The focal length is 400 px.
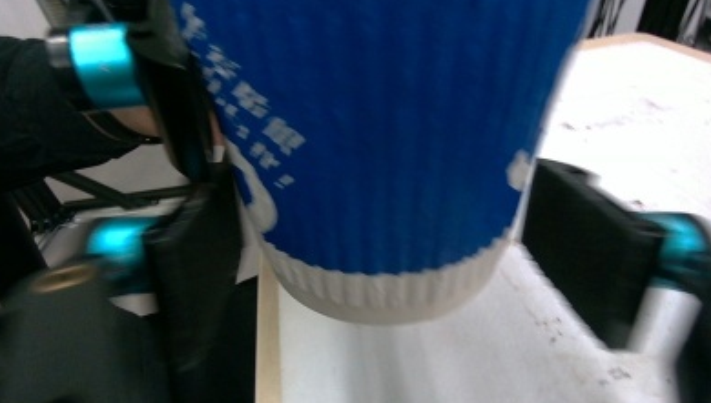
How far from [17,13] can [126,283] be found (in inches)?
84.92

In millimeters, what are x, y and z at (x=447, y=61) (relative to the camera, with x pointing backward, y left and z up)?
(-66, -15, 23)

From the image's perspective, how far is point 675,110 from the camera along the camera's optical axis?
15.25 inches

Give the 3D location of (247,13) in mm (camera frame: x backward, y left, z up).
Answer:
(-64, 18, 30)

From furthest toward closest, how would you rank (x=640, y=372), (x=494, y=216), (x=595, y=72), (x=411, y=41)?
(x=595, y=72) > (x=640, y=372) > (x=494, y=216) > (x=411, y=41)

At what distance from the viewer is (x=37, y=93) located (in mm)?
245

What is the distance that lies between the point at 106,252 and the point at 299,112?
4.4 centimetres

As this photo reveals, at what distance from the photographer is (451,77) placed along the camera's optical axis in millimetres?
68

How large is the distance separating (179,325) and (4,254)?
0.40 metres

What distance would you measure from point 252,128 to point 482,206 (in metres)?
0.05

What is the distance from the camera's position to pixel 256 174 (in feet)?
0.27

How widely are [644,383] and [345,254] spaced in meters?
0.18

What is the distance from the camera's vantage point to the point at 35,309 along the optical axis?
0.185 feet

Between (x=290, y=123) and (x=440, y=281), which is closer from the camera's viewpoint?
(x=290, y=123)

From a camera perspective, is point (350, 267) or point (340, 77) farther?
point (350, 267)

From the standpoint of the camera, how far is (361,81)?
0.07m

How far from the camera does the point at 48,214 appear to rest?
1523 millimetres

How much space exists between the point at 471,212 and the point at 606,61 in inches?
21.18

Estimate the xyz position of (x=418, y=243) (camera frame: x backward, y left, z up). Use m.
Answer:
(-0.089, -0.014, -0.009)

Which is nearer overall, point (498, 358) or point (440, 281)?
point (440, 281)

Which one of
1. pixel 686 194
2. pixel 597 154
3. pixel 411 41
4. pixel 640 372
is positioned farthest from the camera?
pixel 597 154

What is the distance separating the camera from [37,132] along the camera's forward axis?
0.865 feet

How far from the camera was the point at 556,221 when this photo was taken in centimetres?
9.6
